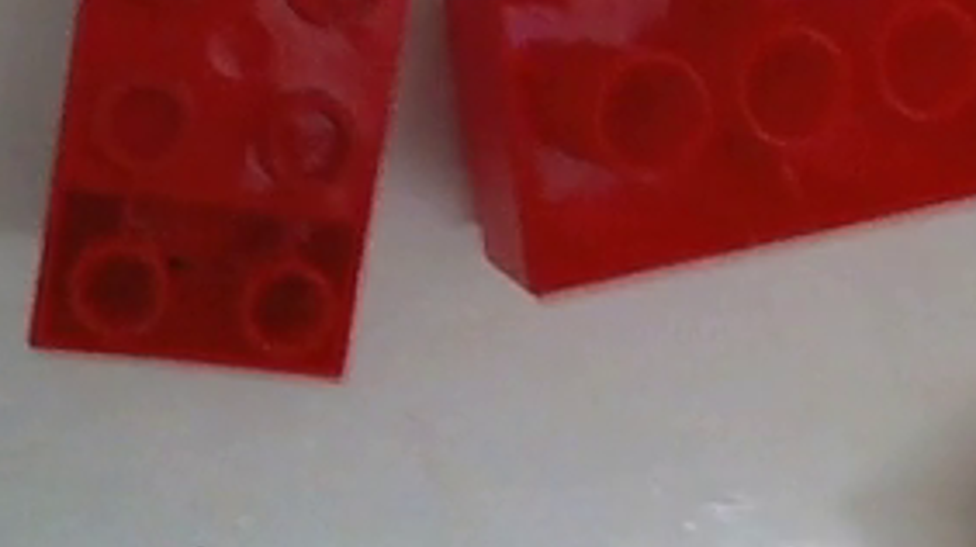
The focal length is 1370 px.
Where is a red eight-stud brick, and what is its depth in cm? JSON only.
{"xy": [237, 36], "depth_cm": 13.0}
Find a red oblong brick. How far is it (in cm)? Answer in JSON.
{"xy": [780, 88], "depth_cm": 14.2}
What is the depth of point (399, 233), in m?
0.155
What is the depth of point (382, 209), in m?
0.155
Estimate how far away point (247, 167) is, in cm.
13.1
